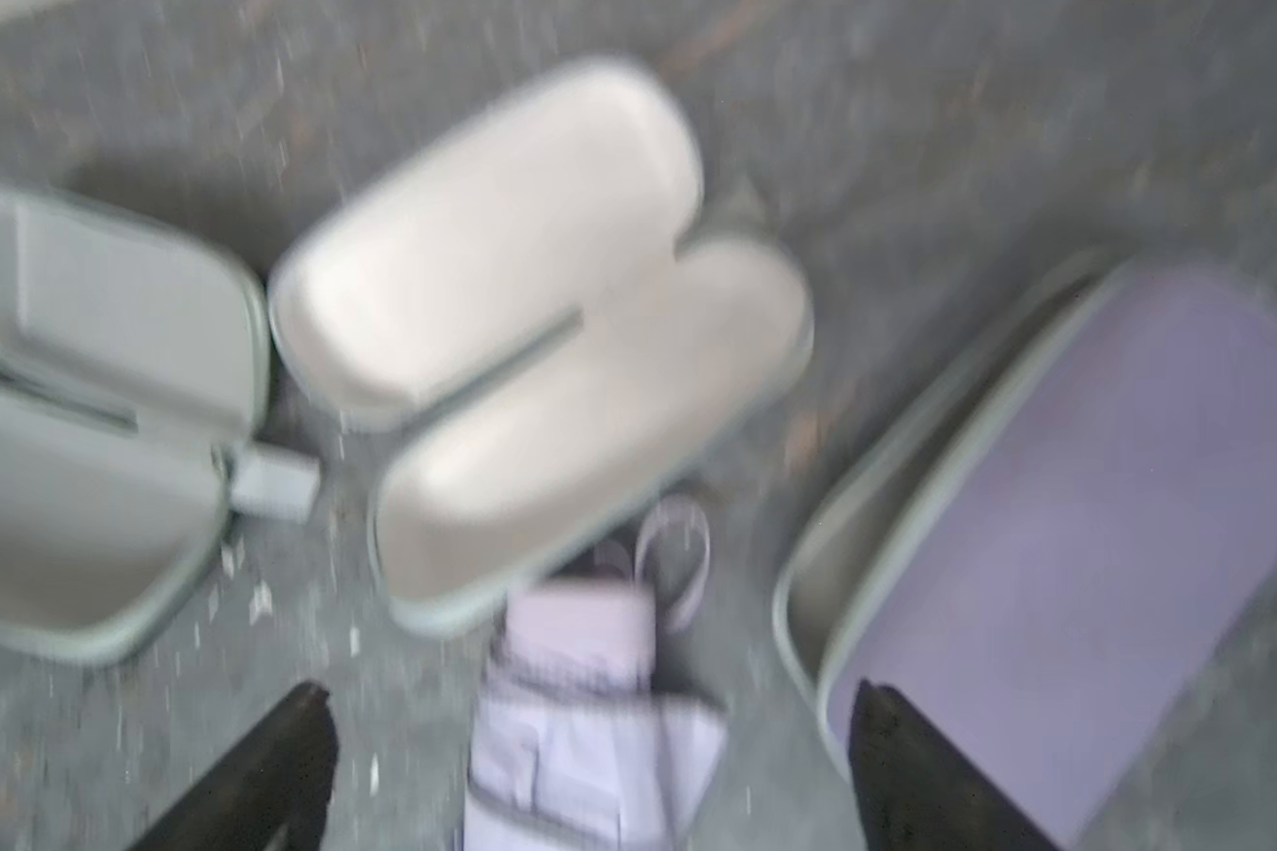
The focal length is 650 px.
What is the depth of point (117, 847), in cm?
25.9
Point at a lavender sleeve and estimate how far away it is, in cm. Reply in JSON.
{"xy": [570, 768], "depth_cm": 21.0}
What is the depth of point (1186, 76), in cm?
26.7
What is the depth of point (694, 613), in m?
0.245
